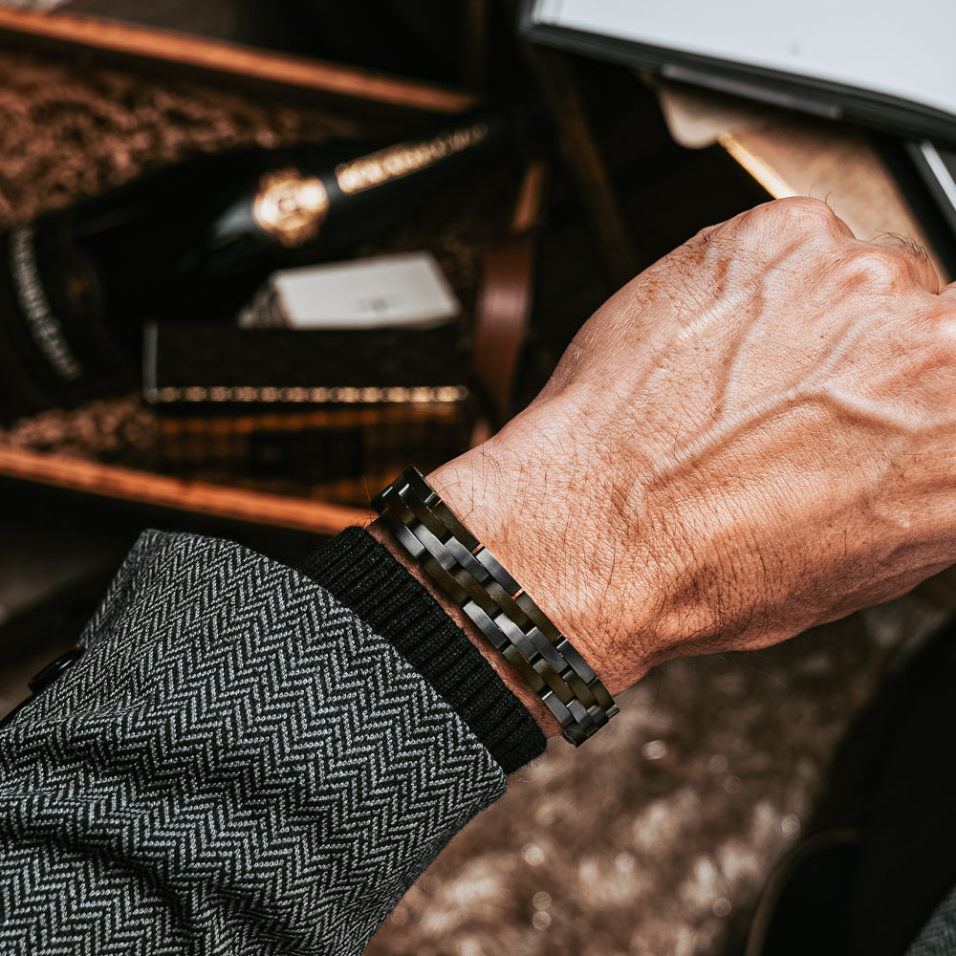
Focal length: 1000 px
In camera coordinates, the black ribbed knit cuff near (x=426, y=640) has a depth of 23.3 centimetres.
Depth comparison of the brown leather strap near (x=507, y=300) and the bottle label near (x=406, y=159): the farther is the bottle label.
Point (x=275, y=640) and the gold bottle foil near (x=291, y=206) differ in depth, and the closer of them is point (x=275, y=640).
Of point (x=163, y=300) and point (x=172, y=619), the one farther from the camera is point (x=163, y=300).
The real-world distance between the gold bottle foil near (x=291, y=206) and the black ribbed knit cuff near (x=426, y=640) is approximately 27.0 centimetres.
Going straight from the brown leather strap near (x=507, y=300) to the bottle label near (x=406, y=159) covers 11.4 centimetres.
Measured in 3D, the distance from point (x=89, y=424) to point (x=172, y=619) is 21.9 centimetres.
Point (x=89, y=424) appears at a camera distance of 42.4 centimetres.
